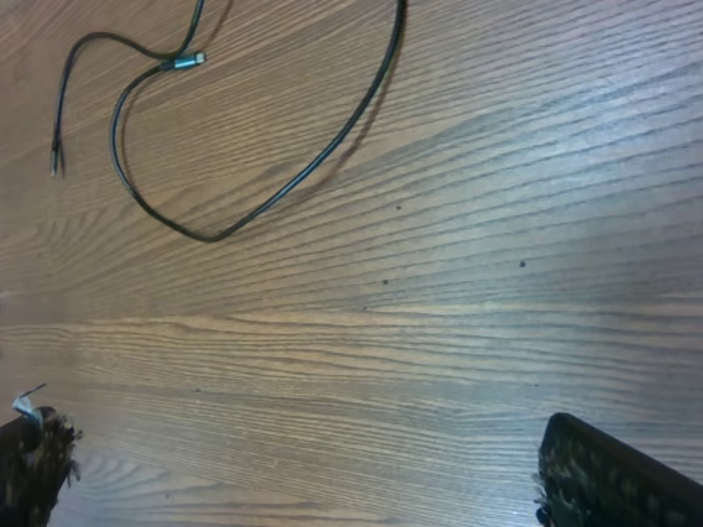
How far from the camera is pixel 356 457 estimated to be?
375mm

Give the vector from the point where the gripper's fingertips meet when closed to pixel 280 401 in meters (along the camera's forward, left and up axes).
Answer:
(0.309, 0.053, -0.084)

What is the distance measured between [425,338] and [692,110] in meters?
0.199

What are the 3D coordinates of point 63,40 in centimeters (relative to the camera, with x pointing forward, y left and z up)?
(48.6, 31.2, 24.2)

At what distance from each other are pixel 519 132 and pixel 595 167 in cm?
4.7

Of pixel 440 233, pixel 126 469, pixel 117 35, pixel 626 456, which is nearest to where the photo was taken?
pixel 626 456

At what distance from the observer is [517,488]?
1.056 ft

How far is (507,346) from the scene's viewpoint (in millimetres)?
314

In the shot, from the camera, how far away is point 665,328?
276mm

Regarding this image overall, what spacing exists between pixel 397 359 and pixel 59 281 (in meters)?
0.427

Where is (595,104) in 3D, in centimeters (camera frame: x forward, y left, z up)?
(27.8, -13.7, 9.0)

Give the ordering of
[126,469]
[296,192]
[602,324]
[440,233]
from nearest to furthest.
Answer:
1. [602,324]
2. [440,233]
3. [296,192]
4. [126,469]

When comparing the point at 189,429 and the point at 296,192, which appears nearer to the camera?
the point at 296,192

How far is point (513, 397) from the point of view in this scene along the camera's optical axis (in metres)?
0.317

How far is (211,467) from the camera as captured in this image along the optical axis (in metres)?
0.452

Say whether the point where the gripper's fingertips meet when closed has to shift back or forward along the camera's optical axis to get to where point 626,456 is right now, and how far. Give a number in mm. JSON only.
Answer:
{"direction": "back", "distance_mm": 17}

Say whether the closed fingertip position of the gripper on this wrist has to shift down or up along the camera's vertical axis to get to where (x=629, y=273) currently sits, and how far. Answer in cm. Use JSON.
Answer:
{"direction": "up", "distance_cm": 2.9}

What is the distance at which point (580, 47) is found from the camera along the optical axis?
27.8 cm

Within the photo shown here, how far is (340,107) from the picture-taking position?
34.8cm

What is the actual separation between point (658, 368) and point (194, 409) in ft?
1.243

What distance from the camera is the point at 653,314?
10.91 inches

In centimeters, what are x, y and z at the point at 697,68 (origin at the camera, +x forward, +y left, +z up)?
(25.6, -17.6, 10.0)

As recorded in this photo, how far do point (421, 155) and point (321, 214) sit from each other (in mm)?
88

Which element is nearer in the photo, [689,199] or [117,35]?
[689,199]

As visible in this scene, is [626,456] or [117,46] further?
[117,46]

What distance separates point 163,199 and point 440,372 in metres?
0.297

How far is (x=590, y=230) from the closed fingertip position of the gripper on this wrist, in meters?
0.247
